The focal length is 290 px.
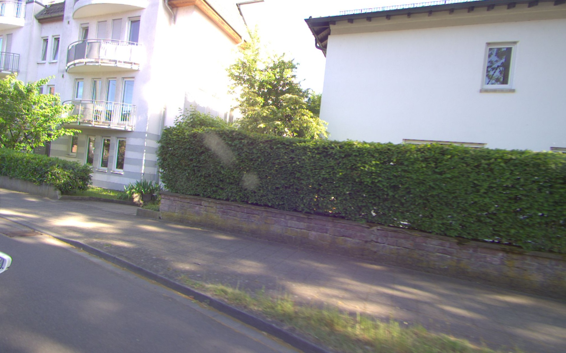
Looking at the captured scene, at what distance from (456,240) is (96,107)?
49.9 ft

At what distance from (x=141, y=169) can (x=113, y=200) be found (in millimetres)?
3035

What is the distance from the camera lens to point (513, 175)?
470 cm

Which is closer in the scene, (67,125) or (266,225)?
(266,225)

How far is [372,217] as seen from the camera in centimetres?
561

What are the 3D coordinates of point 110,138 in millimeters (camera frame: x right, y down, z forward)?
(-8466, -2132, 14153)

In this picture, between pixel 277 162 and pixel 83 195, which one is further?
pixel 83 195

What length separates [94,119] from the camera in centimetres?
1330

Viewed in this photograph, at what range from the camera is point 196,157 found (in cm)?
684

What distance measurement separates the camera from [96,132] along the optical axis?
14.4 metres

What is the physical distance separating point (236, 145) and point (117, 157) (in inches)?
400

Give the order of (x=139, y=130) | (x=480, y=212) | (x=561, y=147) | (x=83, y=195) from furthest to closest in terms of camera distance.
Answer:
(x=139, y=130), (x=83, y=195), (x=561, y=147), (x=480, y=212)

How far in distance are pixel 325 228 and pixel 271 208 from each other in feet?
4.11

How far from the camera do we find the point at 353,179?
220 inches

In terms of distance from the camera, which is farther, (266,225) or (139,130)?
(139,130)

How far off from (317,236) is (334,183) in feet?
3.54

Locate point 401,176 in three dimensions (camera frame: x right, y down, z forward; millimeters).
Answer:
(2142, -139, 5297)

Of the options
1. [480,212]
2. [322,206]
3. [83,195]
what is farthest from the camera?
[83,195]

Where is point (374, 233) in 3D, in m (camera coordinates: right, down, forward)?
(1.69, 0.89, 5.47)

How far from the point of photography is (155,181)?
1390cm

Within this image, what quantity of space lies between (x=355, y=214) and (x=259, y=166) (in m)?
2.22

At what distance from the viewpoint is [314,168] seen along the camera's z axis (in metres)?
5.85

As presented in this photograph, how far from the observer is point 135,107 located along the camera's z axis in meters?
13.4
